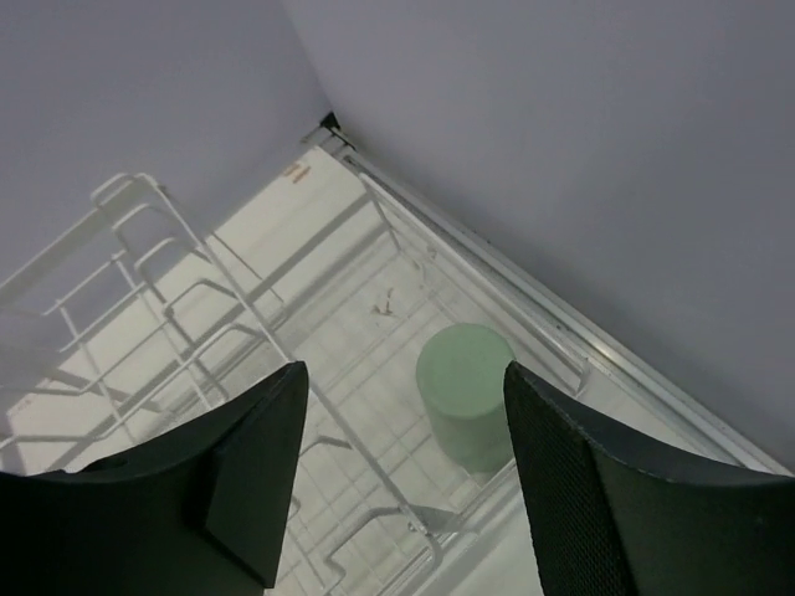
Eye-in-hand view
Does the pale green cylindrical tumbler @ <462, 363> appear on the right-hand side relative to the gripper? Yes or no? Yes
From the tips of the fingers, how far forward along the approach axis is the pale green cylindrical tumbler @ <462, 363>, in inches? 3.1 in
